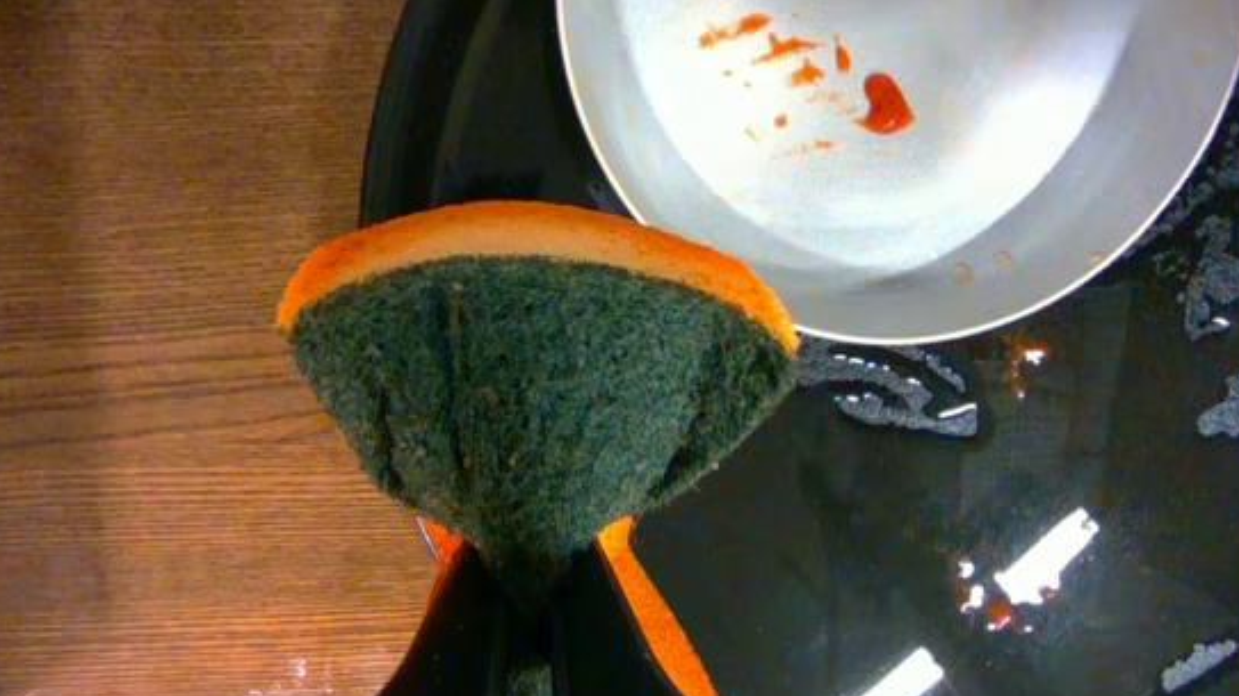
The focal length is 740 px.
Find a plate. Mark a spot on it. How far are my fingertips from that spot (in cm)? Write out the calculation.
Where the fingertips would meet: pixel (531, 561), depth ≈ 9.5 cm
Plate: pixel (950, 92), depth ≈ 21.4 cm
Forward = object depth - fingertip depth = 21.4 - 9.5 = 11.9 cm
Right of the fingertips ≈ 12.0 cm
Down from the fingertips ≈ -9.4 cm
Straight-line distance = √(forward² + right² + down²) = √(11.9² + 12.0² + (-9.4)²) = 19.3 cm
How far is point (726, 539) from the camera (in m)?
0.228
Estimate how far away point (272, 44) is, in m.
0.208
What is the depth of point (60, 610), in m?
0.222
